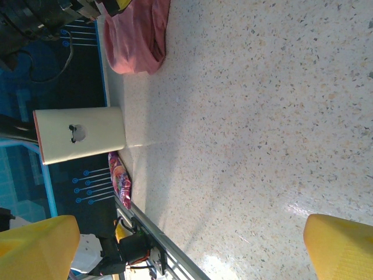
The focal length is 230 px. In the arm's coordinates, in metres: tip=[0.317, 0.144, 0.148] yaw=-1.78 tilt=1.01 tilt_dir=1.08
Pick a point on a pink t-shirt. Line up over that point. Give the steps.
Pink t-shirt: pixel (137, 35)
Spot straight below the gripper: (348, 165)
Gap right in the picture: about -0.290 m
Gap up in the picture: about 0.141 m
Picture right, in the arm's axes = (cos(yaw), sin(yaw)) = (cos(-1.78), sin(-1.78)) = (-0.208, -0.978)
Picture up, in the arm's axes = (-sin(yaw), cos(yaw)) = (0.978, -0.208)
Move = gap right * picture right + gap up * picture up = -0.290 * (-0.208, -0.978) + 0.141 * (0.978, -0.208) = (0.198, 0.254) m
Goal = tip + move = (0.317, 0.144) + (0.198, 0.254) = (0.515, 0.398) m
Length of the move = sqrt(0.198^2 + 0.254^2) = 0.322 m
Lined up to begin with (within 0.02 m)? 0.322 >= 0.02, so no
